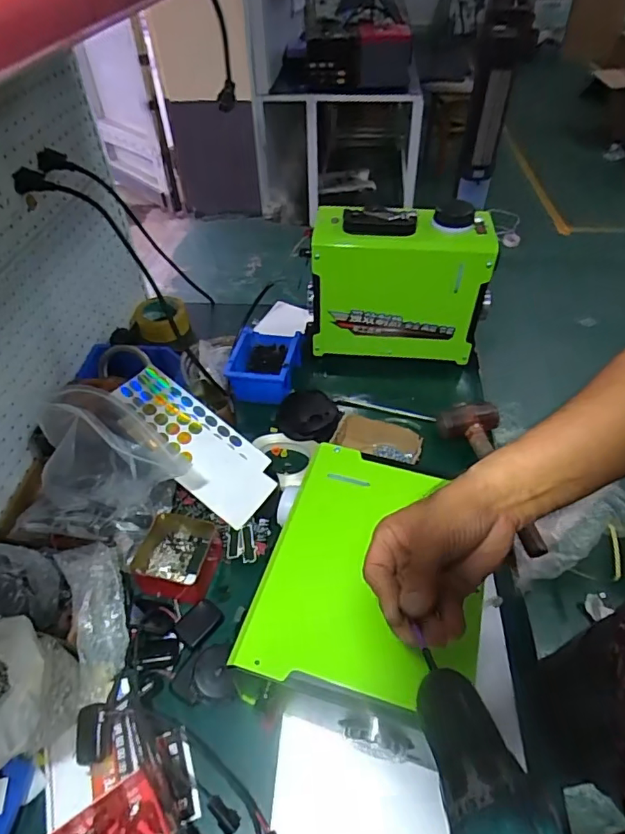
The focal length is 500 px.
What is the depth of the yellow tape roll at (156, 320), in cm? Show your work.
Endpoints: (129, 320), (190, 320)
Actual size ≈ 13.1 cm
Size in the image = 190 - 129 = 61 px
Depth = focal length × actual size / size in the image = 500 × 13.1 / 61 = 107.4 cm
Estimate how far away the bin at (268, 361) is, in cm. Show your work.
Endpoints: (249, 327), (240, 401)
Actual size ≈ 14.4 cm
Size in the image = √((249 - 240)² + (401 - 327)²) = 75 px
Depth = focal length × actual size / size in the image = 500 × 14.4 / 75 = 96.0 cm
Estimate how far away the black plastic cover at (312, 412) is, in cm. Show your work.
Endpoints: (275, 415), (342, 415)
Actual size ≈ 11.9 cm
Size in the image = 342 - 275 = 67 px
Depth = focal length × actual size / size in the image = 500 × 11.9 / 67 = 88.8 cm
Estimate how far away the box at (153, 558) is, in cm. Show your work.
Endpoints: (192, 517), (161, 598)
Actual size ≈ 12.1 cm
Size in the image = √((192 - 161)² + (598 - 517)²) = 87 px
Depth = focal length × actual size / size in the image = 500 × 12.1 / 87 = 69.5 cm
